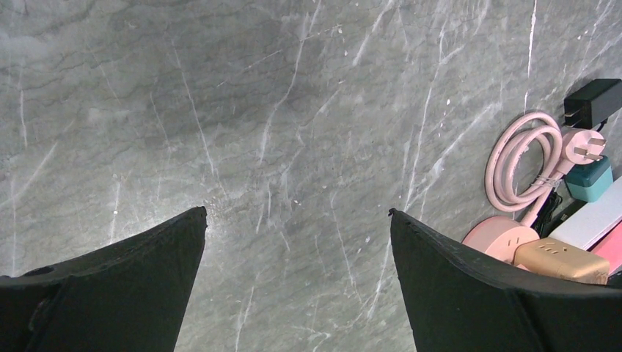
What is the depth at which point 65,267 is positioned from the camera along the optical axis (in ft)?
0.260

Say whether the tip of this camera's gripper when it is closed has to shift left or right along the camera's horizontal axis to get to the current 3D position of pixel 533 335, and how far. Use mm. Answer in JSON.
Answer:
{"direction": "right", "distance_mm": 46}

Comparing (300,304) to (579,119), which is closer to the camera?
(300,304)

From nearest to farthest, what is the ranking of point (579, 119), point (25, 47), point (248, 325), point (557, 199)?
point (25, 47), point (248, 325), point (579, 119), point (557, 199)

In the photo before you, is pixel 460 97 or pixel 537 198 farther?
pixel 537 198

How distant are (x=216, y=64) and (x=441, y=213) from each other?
0.251m

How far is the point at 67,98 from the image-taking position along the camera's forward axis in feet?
0.602

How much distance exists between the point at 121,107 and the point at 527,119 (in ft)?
1.184

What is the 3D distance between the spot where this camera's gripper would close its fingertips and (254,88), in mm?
112

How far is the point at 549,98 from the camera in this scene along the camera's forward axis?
1.088 ft

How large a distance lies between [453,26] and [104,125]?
27.5 cm

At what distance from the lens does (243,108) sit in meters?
0.222

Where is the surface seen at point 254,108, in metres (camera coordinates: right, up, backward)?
(-0.039, 0.049, -0.224)

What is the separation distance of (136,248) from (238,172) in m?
0.141

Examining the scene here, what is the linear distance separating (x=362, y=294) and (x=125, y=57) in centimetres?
27.7

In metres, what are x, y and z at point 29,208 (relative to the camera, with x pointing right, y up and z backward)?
(-0.172, -0.019, -0.192)

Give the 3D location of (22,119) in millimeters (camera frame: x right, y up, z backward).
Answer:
(-164, 33, -179)

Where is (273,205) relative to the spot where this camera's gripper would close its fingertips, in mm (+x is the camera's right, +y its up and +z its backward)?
(-23, -4, -101)

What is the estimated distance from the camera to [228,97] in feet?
0.709

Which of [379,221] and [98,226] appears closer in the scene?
[98,226]

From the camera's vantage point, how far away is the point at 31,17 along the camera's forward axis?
0.168 meters

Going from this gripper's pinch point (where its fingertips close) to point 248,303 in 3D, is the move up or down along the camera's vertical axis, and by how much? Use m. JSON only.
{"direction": "down", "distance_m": 0.089}

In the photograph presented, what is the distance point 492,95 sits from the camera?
0.302 m

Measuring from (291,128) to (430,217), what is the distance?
174 millimetres

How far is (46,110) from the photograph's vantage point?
0.182 metres

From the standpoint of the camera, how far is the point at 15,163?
18.3cm

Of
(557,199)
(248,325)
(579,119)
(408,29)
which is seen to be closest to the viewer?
(408,29)
